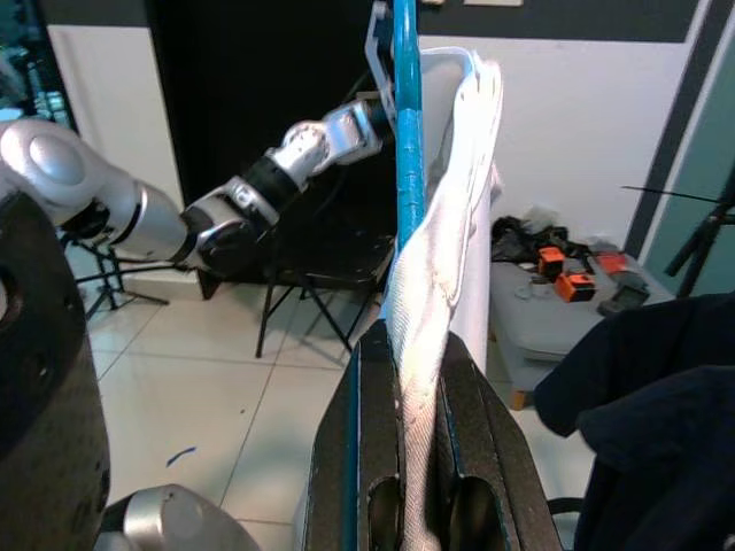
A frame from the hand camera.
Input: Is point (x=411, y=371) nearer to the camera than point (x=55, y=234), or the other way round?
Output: Point (x=411, y=371) is closer.
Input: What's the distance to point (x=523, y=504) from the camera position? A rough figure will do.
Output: Around 62 millimetres.
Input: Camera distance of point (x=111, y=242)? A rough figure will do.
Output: The camera is 371 millimetres from point (x=111, y=242).
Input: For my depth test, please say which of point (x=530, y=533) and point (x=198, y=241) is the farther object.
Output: That would be point (x=198, y=241).
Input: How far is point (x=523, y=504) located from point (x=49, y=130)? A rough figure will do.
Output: 371 millimetres or so.
